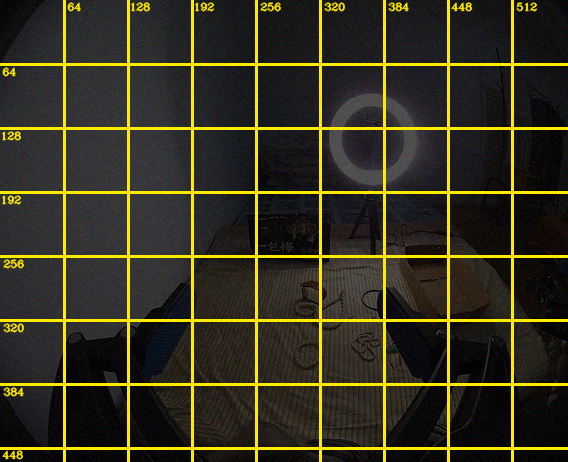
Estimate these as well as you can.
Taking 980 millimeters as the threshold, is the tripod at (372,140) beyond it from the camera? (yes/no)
No
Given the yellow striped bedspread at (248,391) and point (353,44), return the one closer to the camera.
The yellow striped bedspread at (248,391)
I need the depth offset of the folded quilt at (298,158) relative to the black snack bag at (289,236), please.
Approx. 708 millimeters
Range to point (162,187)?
Approx. 495 millimeters
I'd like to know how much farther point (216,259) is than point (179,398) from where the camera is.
Approx. 412 millimeters
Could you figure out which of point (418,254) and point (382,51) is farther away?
Point (382,51)
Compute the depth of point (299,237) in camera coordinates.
Approx. 626 millimeters
